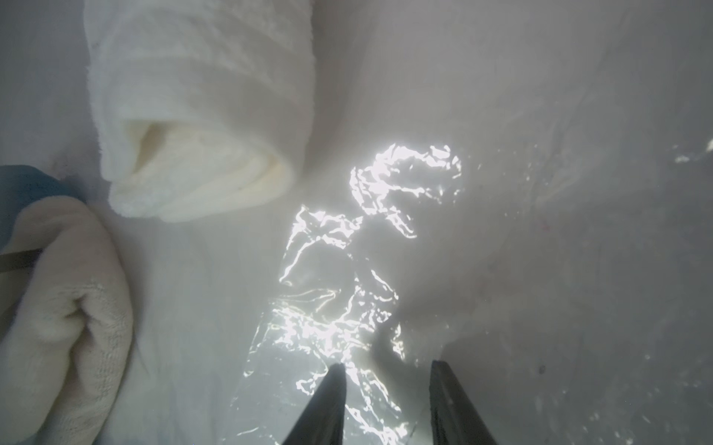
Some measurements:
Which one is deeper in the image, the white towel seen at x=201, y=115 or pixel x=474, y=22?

Pixel x=474, y=22, I'd say.

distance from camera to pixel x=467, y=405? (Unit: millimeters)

Pixel x=467, y=405 sits about 69 mm away.

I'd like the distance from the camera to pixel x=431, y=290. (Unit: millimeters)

About 98 mm.

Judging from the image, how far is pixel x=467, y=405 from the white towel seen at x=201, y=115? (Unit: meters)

approx 0.103 m

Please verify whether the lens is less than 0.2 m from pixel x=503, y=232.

yes

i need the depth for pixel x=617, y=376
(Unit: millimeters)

Looks like 78 mm.

